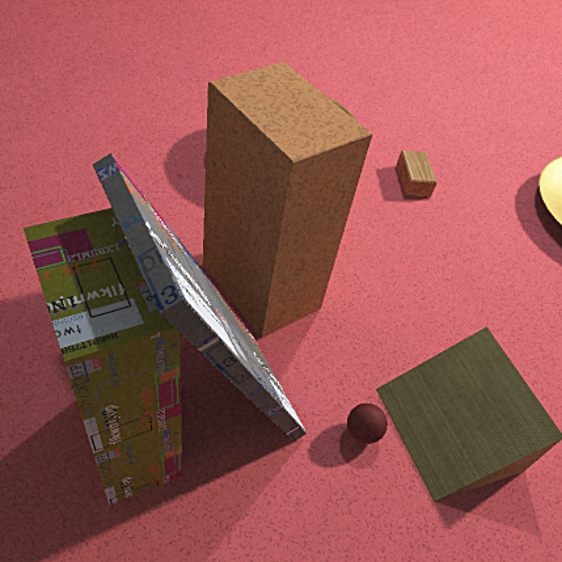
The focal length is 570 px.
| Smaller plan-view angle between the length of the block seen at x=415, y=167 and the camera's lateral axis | 87° |
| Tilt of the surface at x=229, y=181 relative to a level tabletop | 90° |
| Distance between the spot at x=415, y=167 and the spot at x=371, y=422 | 33 centimetres |
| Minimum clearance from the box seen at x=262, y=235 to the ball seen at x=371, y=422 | 10 centimetres |
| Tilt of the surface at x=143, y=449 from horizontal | 90° |
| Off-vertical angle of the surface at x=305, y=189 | 0° |
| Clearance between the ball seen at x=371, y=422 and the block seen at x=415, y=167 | 28 centimetres |
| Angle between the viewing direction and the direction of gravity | 42° |
